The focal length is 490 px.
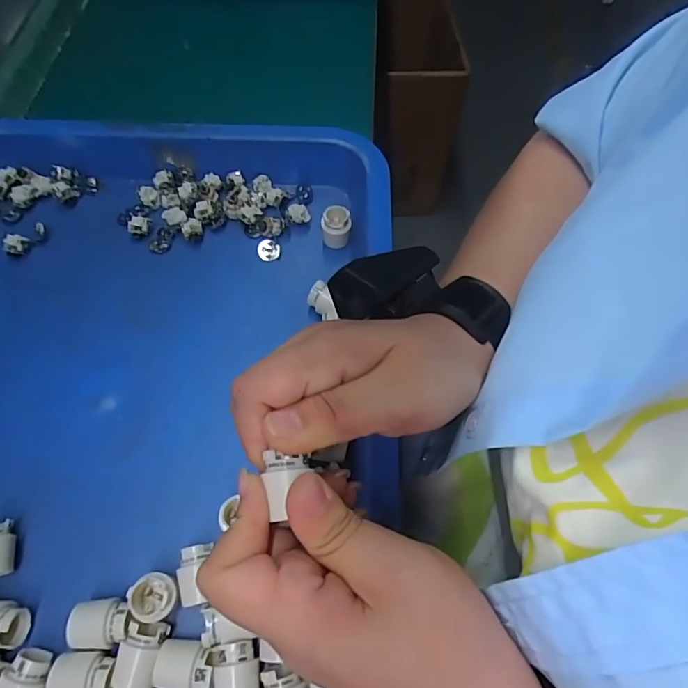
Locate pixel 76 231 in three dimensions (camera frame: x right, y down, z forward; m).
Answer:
(-0.201, -0.085, 0.367)

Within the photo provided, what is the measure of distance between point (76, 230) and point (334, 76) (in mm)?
369

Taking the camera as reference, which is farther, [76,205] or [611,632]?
[76,205]

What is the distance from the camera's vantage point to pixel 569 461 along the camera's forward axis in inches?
6.81

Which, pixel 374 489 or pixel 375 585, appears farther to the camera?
pixel 374 489

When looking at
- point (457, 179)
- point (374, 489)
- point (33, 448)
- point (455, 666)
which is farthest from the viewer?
point (457, 179)

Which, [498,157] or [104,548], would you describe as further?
[498,157]

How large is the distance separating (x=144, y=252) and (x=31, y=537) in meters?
0.197

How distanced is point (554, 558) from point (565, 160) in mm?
237

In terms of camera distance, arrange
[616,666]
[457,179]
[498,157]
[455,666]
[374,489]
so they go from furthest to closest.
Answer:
[498,157] > [457,179] > [374,489] > [455,666] > [616,666]

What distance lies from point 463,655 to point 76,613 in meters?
0.185

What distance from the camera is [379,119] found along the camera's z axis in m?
1.081

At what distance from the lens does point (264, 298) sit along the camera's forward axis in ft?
1.119

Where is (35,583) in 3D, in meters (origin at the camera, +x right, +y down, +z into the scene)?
(-0.161, 0.125, 0.254)

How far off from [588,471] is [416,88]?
104.9 centimetres

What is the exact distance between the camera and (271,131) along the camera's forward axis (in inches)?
14.49

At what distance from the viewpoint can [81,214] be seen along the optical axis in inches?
14.84

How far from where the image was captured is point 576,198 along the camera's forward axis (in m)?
0.288

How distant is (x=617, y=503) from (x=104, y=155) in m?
0.403

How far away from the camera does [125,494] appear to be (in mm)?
273

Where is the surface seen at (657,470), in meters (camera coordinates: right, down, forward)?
(0.101, 0.041, 0.157)

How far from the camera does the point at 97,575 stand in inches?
10.02

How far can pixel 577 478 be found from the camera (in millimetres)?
167
